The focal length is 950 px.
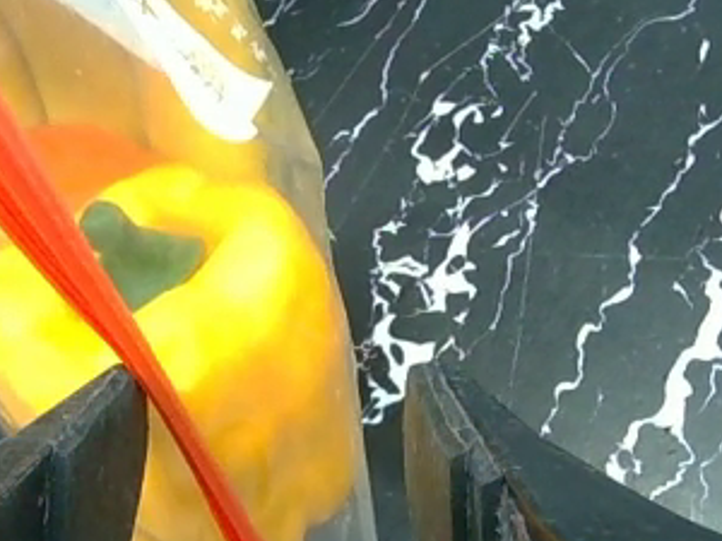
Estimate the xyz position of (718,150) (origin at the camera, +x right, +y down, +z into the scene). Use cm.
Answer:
(13.8, -4.6, 36.9)

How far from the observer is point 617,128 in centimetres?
38.5

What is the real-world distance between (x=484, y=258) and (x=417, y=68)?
99 mm

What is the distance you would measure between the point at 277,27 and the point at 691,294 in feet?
0.75

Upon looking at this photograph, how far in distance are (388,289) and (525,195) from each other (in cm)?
6.7

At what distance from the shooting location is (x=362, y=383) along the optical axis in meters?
0.38

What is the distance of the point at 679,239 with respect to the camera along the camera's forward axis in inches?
14.19

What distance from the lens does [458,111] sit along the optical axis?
40.9 centimetres

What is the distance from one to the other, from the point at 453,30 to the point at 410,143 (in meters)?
0.06

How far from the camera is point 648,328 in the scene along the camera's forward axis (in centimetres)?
35.1

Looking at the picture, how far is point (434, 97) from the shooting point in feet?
1.36

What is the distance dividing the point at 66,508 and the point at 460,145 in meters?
0.32

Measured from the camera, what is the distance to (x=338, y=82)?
43.3 cm

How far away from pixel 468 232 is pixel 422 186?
3.0cm

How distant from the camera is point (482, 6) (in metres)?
0.43

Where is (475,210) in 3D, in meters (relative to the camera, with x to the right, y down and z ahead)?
(0.046, -0.025, 0.389)

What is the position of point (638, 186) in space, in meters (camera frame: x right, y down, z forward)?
(0.108, -0.033, 0.373)

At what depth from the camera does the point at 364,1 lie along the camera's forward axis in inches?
17.57
